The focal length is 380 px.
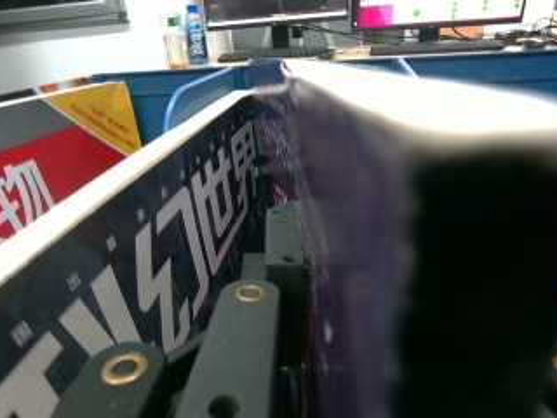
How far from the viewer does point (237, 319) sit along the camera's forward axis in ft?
0.226

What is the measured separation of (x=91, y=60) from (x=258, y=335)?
1520 millimetres

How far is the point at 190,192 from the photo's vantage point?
0.406ft

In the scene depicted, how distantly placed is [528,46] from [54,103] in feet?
4.701

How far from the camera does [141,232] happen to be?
96mm

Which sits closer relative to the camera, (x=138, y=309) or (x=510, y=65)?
(x=138, y=309)

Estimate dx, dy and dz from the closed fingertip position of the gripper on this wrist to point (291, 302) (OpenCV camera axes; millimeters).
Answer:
(-6, 14, -21)

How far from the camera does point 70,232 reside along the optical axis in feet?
0.236

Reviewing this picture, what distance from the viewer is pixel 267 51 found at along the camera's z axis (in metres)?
1.613

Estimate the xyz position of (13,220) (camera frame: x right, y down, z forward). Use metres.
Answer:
(-0.105, 0.005, 0.148)

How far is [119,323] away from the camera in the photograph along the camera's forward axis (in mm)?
84

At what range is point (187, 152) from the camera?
0.389 feet

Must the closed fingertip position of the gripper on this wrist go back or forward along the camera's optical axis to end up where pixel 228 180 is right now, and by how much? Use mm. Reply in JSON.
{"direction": "forward", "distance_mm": 45}

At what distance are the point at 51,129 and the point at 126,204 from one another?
0.114 metres

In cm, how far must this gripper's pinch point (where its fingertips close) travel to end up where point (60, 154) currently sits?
13.2

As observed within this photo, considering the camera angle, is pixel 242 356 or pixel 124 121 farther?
pixel 124 121

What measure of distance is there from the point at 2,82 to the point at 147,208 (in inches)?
67.48

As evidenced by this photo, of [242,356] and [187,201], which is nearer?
[242,356]

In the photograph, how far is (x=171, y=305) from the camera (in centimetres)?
10.7

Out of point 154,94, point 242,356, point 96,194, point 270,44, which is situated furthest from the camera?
point 270,44

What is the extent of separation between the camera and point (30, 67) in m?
1.365

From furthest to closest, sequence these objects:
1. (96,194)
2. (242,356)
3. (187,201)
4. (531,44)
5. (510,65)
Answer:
1. (531,44)
2. (510,65)
3. (187,201)
4. (96,194)
5. (242,356)

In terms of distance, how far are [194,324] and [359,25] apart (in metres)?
1.588

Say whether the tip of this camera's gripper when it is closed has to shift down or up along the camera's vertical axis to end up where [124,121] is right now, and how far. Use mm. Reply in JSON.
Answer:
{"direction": "up", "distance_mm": 58}

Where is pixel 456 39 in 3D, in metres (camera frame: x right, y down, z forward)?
(0.686, -0.653, 1.445)

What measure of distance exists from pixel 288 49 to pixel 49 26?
0.887 m

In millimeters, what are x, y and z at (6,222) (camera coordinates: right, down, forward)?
(-106, 5, 146)
